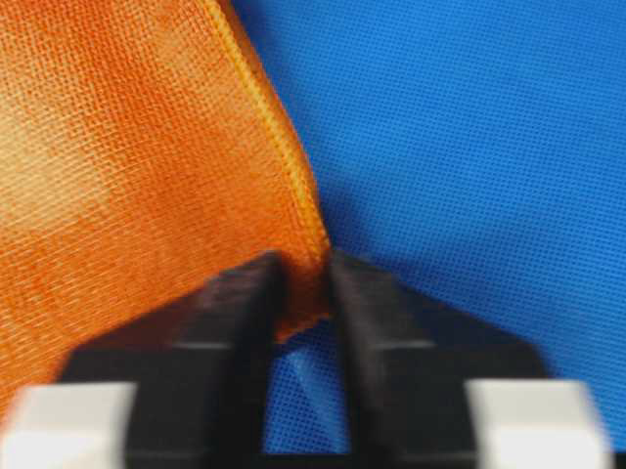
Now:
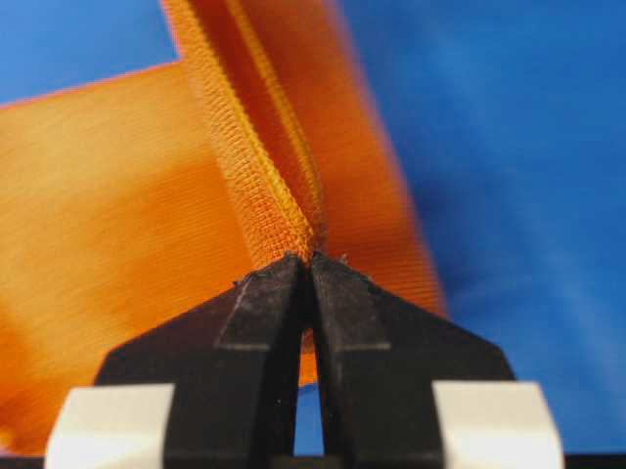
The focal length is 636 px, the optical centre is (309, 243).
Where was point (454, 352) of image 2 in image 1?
on the gripper
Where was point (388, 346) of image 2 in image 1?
on the gripper
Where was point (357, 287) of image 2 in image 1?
on the gripper
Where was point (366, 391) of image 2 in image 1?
on the gripper
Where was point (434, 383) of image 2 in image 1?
on the gripper
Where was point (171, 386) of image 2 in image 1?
on the gripper
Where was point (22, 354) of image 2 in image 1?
out of view
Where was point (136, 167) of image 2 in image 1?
out of view
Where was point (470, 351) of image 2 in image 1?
on the gripper
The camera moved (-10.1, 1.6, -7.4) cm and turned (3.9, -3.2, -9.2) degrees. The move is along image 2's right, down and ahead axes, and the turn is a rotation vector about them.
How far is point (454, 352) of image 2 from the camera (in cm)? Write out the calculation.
In image 1: it moves with the camera, so can't triangulate
Depth: about 8.4 cm
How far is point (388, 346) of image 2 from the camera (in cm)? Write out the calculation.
In image 1: it moves with the camera, so can't triangulate
Depth: about 8.7 cm
